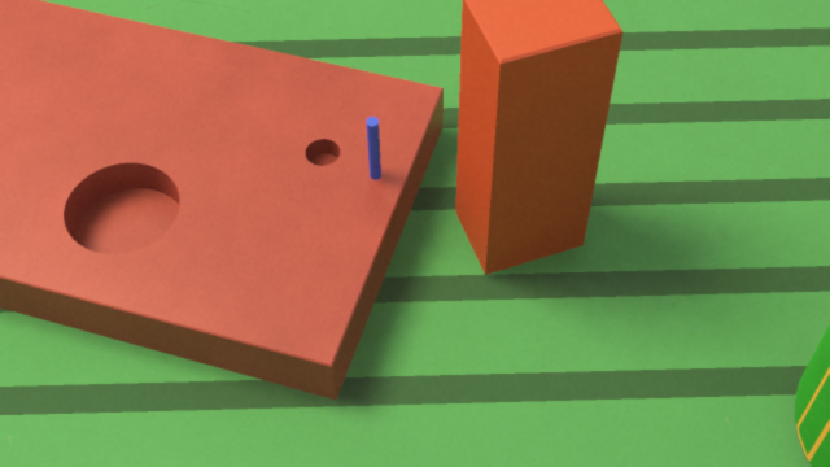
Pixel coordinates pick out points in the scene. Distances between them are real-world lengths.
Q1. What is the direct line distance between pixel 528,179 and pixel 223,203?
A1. about 10.5 cm

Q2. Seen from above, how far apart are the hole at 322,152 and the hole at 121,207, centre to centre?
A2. about 7.1 cm

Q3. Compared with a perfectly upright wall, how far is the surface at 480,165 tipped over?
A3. about 0 degrees

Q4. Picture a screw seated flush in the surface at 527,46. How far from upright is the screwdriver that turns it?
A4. about 2 degrees

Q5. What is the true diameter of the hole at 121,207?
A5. about 3.9 cm

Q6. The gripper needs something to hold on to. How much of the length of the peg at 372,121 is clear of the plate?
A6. about 2.8 cm

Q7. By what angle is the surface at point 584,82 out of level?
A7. about 90 degrees

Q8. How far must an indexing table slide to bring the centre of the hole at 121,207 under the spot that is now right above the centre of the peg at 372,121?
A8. about 8.7 cm

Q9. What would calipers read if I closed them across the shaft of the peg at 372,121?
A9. about 0.4 cm

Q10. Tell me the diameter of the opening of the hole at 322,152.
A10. about 1.2 cm

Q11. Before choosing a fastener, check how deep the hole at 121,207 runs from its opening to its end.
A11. about 1.4 cm

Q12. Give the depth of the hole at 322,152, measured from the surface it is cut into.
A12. about 0.8 cm

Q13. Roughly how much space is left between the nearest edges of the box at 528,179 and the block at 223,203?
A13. about 1.6 cm

